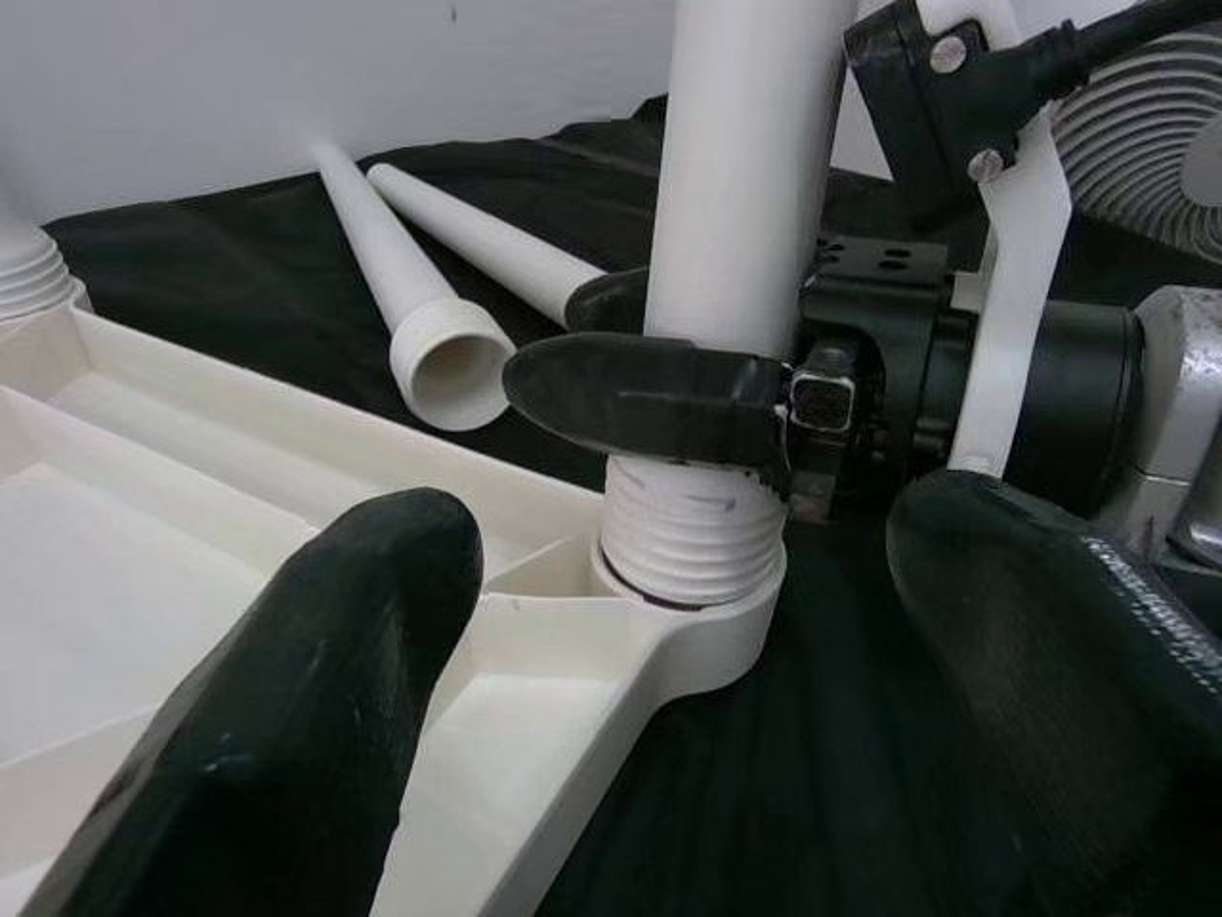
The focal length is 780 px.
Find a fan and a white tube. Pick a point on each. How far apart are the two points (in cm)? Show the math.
Fan: at (1138, 134), depth: about 48.4 cm
White tube: at (531, 268), depth: about 42.2 cm
Offset across the image: about 38.7 cm
Depth offset = 48.4 - 42.2 = 6.2 cm
Straight-line distance = sqrt(offset across the image^2 + depth offset^2) = sqrt(38.7^2 + 6.2^2) = 39.2 cm
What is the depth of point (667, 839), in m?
0.214
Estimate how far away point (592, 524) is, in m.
0.230
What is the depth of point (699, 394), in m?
0.157
